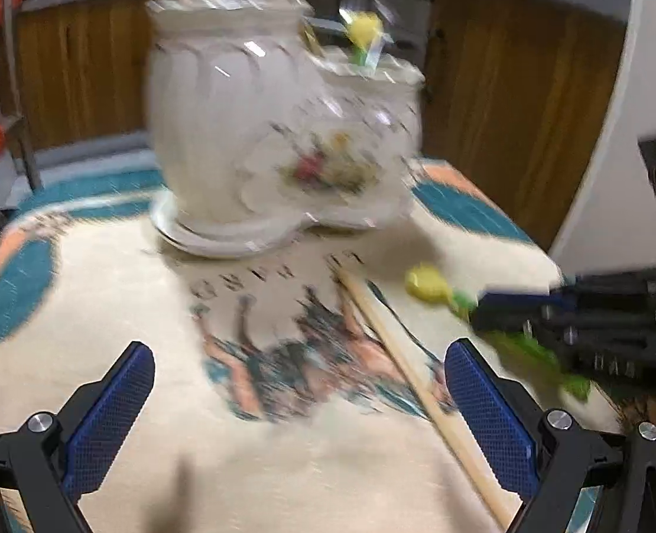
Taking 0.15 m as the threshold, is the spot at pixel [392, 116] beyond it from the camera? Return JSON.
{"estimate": true}

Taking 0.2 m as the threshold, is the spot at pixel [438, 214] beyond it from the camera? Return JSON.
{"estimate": true}

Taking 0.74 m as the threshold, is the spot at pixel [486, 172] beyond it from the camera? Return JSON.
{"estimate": false}

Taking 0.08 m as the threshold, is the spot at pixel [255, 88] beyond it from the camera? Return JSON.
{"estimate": true}

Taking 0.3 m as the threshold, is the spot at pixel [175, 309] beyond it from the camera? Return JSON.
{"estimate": false}

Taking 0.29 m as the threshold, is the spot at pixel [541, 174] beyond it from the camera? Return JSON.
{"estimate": true}

